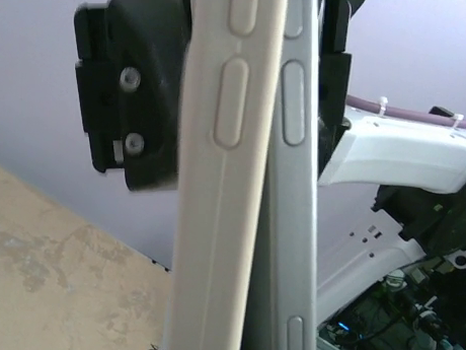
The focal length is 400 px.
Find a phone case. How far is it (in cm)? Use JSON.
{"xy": [212, 241], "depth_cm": 5.7}
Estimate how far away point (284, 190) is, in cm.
6.5
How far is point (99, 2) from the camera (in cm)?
62.0
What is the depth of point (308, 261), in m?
0.07
